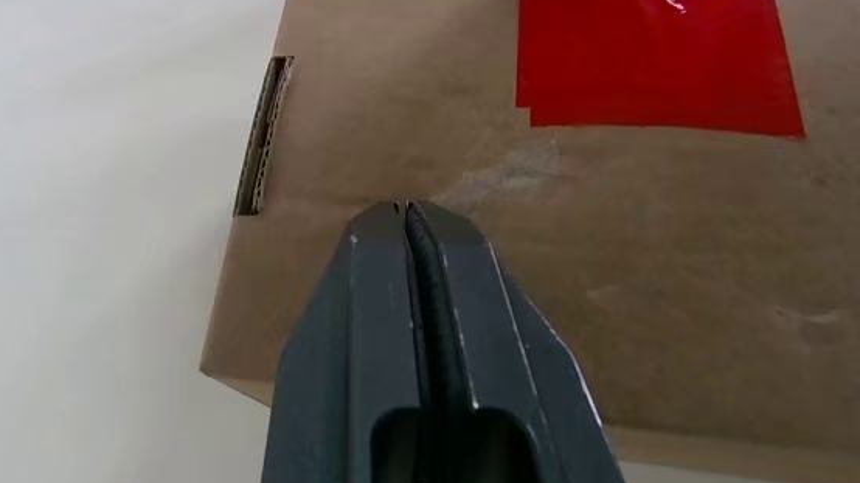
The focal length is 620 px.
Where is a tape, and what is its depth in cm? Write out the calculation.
Pixel: (655, 39)
Opposite edges: (517, 37), (784, 37)
Apparent size = 784 - 517 = 267 px
Physical size ~ 4.8 cm
Distance = focal length * physical size / apparent size = 620 * 4.8 / 267 = 11.1 cm
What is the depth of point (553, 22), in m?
0.12
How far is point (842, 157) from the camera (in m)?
0.10
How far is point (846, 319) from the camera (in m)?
0.09
